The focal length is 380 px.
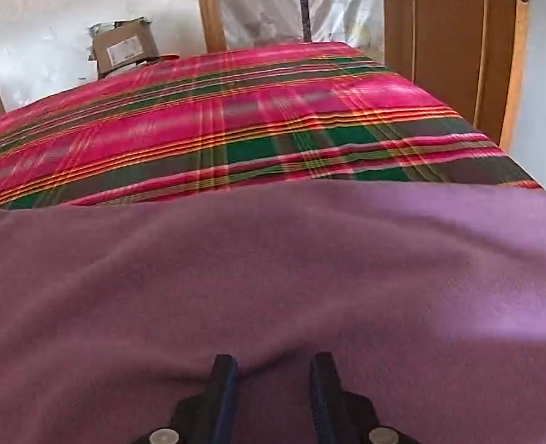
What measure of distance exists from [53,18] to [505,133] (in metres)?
1.625

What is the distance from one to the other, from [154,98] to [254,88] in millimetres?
130

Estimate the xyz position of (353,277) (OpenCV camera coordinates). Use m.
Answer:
(0.032, 0.021, 0.145)

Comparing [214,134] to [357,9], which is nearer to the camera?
[214,134]

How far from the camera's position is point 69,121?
440mm

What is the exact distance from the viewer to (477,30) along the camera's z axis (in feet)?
2.839

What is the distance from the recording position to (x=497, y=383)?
3.97 inches

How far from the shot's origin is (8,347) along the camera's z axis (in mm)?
131

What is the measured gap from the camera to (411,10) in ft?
4.180

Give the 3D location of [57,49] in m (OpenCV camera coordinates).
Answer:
(-0.867, -0.731, 1.245)

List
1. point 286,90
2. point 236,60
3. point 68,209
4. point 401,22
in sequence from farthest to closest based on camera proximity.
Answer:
point 401,22 > point 236,60 > point 286,90 > point 68,209

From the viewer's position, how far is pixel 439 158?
0.249 meters

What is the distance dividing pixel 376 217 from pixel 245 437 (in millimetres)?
113

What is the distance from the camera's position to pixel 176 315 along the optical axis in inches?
5.50

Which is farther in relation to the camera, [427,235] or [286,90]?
[286,90]

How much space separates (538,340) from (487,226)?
2.64 inches

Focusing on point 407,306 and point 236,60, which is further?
point 236,60

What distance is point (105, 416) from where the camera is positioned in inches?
4.19

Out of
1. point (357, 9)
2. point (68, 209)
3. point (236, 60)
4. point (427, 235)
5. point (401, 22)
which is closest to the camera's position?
point (427, 235)

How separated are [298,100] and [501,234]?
253mm

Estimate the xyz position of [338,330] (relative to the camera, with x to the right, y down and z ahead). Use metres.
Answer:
(0.022, 0.037, 0.125)

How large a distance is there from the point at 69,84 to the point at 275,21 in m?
0.946

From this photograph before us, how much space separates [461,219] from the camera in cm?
16.7
